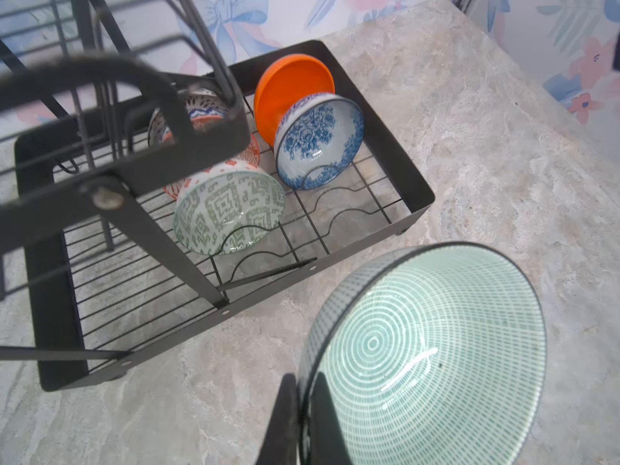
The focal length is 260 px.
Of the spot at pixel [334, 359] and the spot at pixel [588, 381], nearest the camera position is the spot at pixel [334, 359].
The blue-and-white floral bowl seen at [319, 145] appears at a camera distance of 36.1 cm.
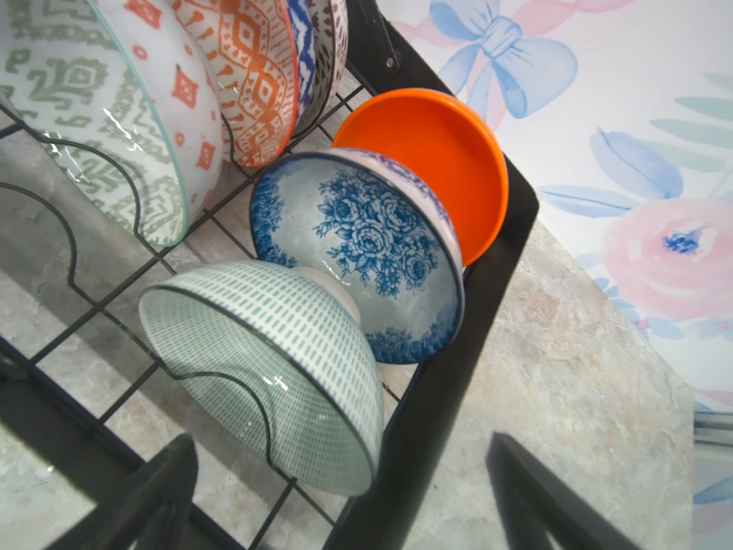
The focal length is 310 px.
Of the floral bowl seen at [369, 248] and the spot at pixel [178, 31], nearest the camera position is the spot at pixel [178, 31].
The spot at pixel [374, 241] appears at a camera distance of 19.9 cm.
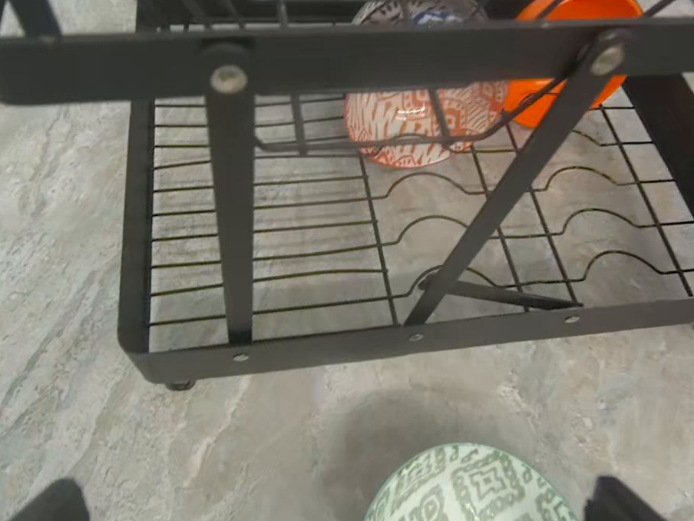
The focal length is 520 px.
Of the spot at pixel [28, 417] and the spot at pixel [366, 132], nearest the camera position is the spot at pixel [28, 417].
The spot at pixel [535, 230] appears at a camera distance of 39.4 cm.
